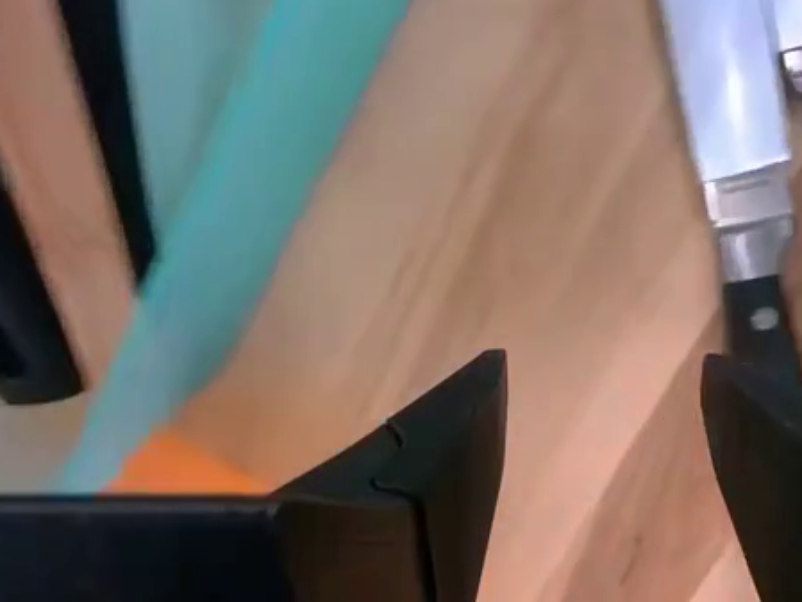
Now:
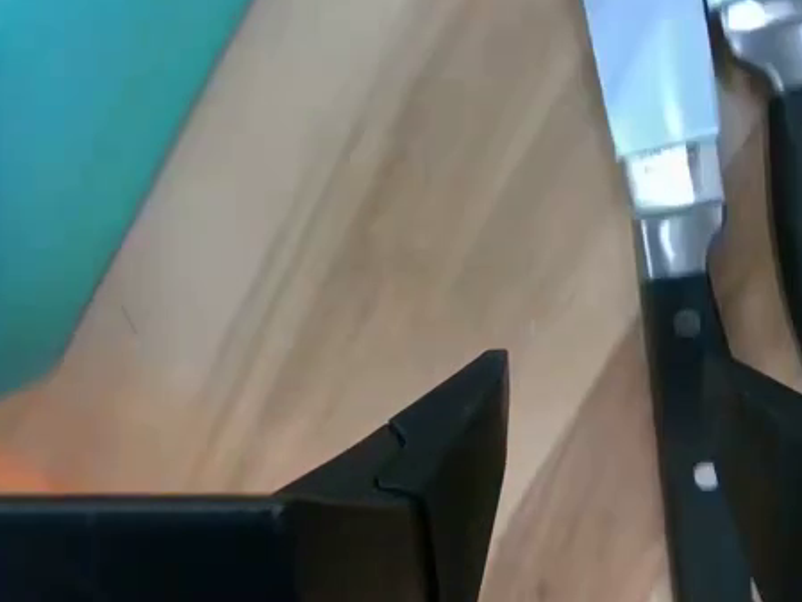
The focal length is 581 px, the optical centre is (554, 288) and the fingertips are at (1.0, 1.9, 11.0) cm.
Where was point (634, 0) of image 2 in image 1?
[716, 50]
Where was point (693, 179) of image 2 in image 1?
[765, 198]
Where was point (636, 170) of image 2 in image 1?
[715, 193]
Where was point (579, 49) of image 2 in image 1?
[665, 89]
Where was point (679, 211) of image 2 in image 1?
[753, 225]
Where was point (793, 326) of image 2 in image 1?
out of view
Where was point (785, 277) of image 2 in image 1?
out of view
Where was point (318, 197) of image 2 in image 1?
[443, 219]
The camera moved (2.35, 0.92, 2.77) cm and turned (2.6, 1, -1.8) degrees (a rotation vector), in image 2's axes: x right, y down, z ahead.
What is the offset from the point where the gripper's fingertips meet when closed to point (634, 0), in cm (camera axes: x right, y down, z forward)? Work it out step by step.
Match in image 1: (716, 50)
Lens distortion: small
Corrected for the turn = (716, 50) rotated by (-2.6, -1, 1.8) degrees = (709, 86)
Parallax in y = 86 - 0 = 86 px
Pixels from centre = 86 - 288 = -202 px
Depth = (focal length · move down - pixels from centre · move ahead) / parallax = (581 · 0.92 - (-202) · 2.77) / 86 = (534.52 - (-559.54)) / 86 = 1094.06 / 86 = 12.7 cm
Right of the camera = (x - centre x) · depth / focal length = (634 - 554) · 12.7 / 581 = 1.7 cm
Down from the camera = (y - centre y) · depth / focal length = (0 - 288) · 12.7 / 581 = -6.3 cm
Offset = (right, down, depth) - fingertips = (1.7, -6.3, 12.7) - (1.0, 1.9, 11.0) = (0.7, -8.2, 1.7) cm
Between the fingers? no
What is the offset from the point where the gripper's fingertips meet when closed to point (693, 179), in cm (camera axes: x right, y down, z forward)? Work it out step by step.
Match in image 1: (765, 198)
Lens distortion: small
Corrected for the turn = (765, 198) rotated by (-2.6, -1, 1.8) degrees = (755, 232)
Parallax in x = 755 - 693 = 62 px
Pixels from centre = 755 - 554 = 201 px
Depth = (focal length · move right - pixels from centre · move ahead) / parallax = (581 · 2.35 - 201 · 2.77) / 62 = (1365.35 - 556.77) / 62 = 808.58 / 62 = 13.0 cm
Right of the camera = (x - centre x) · depth / focal length = (693 - 554) · 13.0 / 581 = 3.1 cm
Down from the camera = (y - centre y) · depth / focal length = (179 - 288) · 13.0 / 581 = -2.4 cm
Offset = (right, down, depth) - fingertips = (3.1, -2.4, 13.0) - (1.0, 1.9, 11.0) = (2.1, -4.3, 2.0) cm
Between the fingers? no
